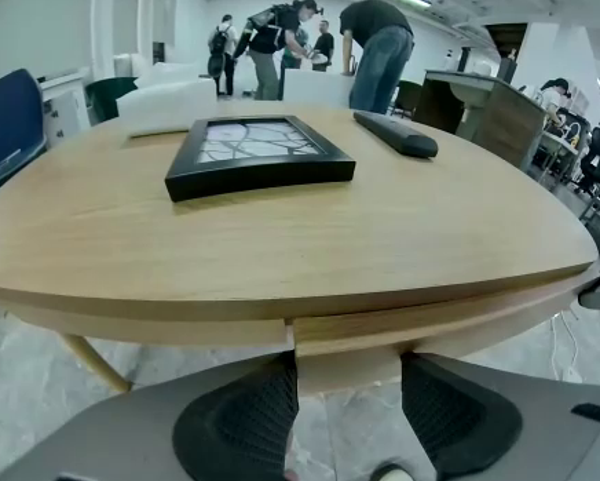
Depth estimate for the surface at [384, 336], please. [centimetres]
It's roughly 7.2 cm from the lens.
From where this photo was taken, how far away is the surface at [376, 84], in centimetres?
It's about 139.0 cm away.
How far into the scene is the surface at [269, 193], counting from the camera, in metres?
Roughly 0.119 m.
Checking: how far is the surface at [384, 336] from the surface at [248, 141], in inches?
The distance is about 6.5 in.
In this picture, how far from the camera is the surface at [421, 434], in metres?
It's roughly 0.058 m from the lens.
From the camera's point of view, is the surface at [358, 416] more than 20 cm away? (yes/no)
Yes.
